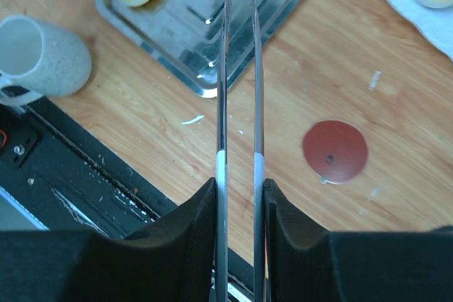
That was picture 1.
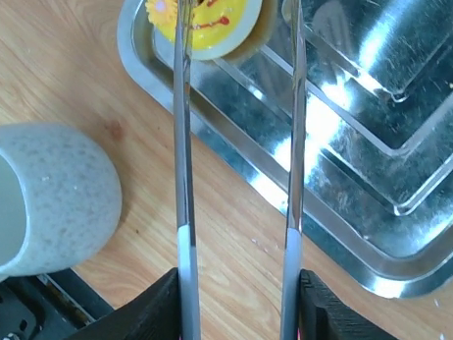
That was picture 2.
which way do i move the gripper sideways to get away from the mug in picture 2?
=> right
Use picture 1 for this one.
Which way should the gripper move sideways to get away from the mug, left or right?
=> right
